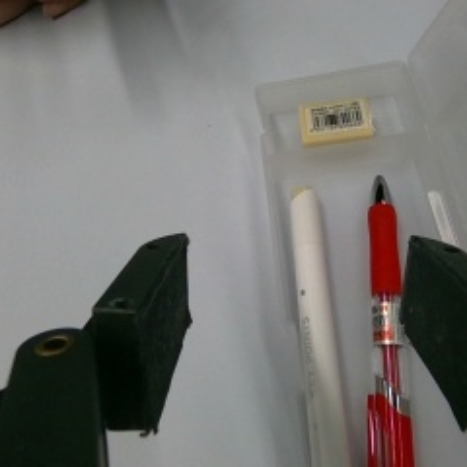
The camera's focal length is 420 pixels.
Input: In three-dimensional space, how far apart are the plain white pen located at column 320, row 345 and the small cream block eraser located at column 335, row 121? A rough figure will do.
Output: 10 cm
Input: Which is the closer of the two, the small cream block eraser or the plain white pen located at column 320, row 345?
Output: The plain white pen
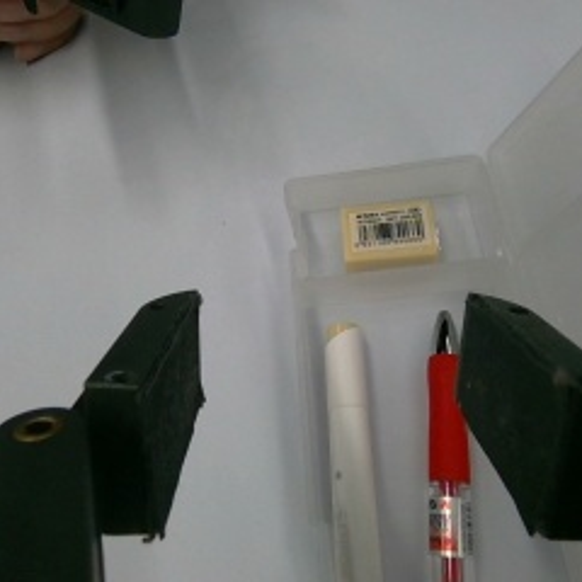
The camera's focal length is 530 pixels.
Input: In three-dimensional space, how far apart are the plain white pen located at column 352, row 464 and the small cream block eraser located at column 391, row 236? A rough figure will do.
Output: 8 cm
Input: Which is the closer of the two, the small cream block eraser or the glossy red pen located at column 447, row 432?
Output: The glossy red pen
